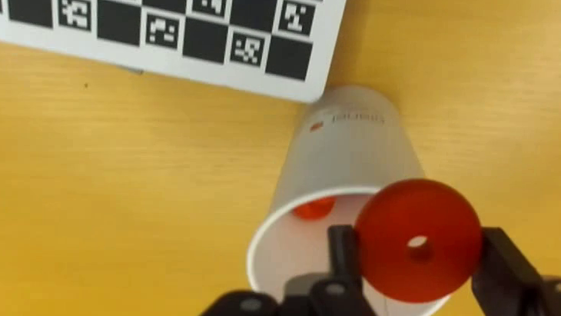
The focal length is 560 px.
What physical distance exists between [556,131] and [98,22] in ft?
0.81

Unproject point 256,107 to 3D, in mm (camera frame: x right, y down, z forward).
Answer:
(-13, -28, 316)

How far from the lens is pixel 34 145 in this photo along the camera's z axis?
1.120 feet

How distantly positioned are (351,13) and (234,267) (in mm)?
195

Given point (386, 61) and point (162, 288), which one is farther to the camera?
point (162, 288)

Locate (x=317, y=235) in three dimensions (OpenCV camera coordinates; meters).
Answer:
(0.019, 0.040, 0.287)

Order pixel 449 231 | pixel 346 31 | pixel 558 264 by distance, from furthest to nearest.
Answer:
pixel 558 264, pixel 346 31, pixel 449 231

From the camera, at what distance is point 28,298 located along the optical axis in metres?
0.42

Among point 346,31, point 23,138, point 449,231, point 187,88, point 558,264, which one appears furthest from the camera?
point 558,264

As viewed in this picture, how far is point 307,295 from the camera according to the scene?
13.0 centimetres

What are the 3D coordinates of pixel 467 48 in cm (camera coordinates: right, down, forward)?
(9.6, -5.6, 28.6)

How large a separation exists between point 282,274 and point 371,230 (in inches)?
3.94

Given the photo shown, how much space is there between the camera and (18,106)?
32.6 centimetres

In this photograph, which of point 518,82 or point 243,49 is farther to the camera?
point 518,82

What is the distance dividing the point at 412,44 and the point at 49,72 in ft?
0.63

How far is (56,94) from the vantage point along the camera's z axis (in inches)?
12.62

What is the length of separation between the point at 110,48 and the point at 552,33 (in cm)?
21.7

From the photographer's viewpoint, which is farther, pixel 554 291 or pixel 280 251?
pixel 280 251

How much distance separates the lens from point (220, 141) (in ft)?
1.09

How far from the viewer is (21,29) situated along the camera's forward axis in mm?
275

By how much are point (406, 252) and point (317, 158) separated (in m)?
0.08

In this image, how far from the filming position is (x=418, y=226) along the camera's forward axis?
6.19 inches

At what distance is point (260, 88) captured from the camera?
0.28 meters
